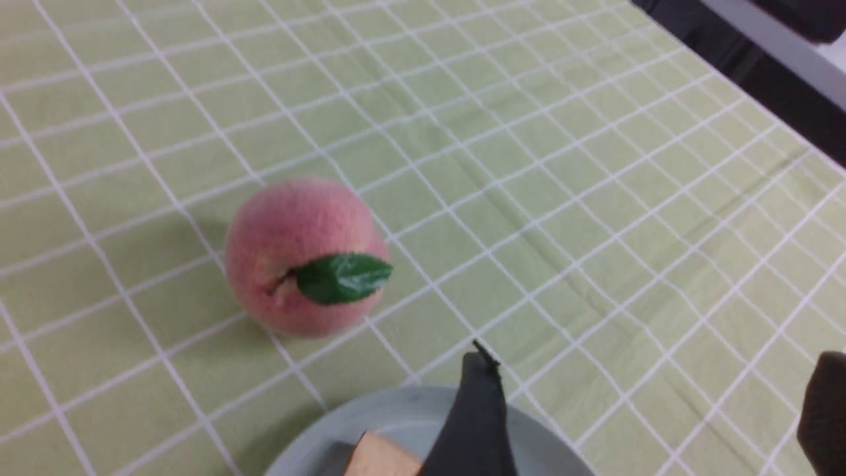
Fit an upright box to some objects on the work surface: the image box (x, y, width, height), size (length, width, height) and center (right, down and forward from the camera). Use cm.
pink peach: [225, 178, 163, 159], [7.3, 5.9, 7.5], [-6.0, 1.9, 29.8] cm

